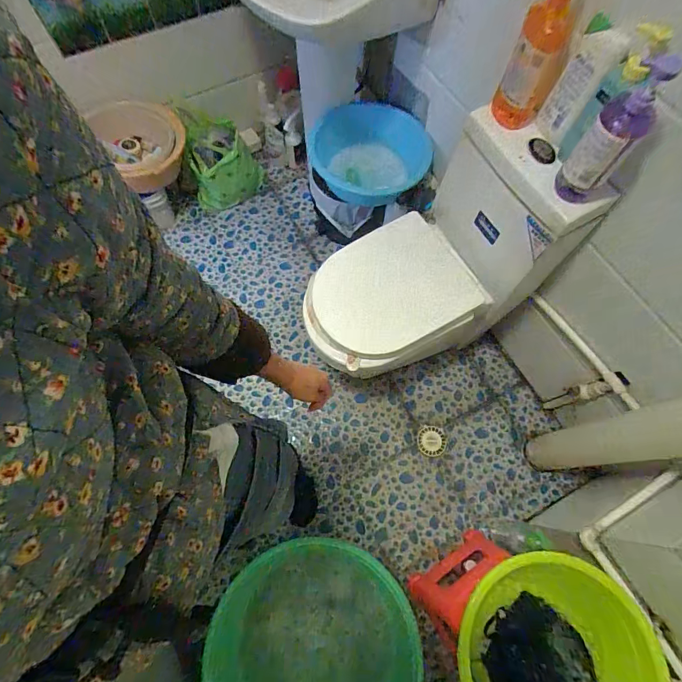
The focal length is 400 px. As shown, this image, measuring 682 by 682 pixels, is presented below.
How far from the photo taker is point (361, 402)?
4.749 ft

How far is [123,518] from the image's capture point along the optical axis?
266mm

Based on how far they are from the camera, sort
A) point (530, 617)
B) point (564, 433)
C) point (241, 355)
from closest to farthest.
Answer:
point (241, 355) < point (530, 617) < point (564, 433)

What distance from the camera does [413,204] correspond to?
4.579 ft

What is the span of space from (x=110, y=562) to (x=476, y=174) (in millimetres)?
1049

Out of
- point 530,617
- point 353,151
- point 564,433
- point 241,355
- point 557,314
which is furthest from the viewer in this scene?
point 353,151

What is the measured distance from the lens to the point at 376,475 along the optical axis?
4.450 feet

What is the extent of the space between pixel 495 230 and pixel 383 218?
573mm

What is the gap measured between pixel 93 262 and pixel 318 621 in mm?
1312

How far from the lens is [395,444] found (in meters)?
1.41

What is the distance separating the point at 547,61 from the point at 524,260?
1.385 feet

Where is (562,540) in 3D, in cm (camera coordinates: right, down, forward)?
(59.6, 53.7, 107.7)

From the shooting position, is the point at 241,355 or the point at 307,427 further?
the point at 307,427

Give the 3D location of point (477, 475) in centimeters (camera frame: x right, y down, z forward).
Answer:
(47.3, 46.3, 138.0)

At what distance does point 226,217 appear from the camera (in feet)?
5.70

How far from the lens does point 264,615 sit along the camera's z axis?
117.3 cm

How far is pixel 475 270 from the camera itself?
3.679ft

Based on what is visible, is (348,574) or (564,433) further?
(564,433)

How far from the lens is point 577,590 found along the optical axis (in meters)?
0.91

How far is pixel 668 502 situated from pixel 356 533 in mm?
820

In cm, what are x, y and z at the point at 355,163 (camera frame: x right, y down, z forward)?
(5.3, -66.8, 148.4)

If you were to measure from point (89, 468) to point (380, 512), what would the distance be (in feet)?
4.04

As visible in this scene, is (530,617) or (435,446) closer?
(530,617)
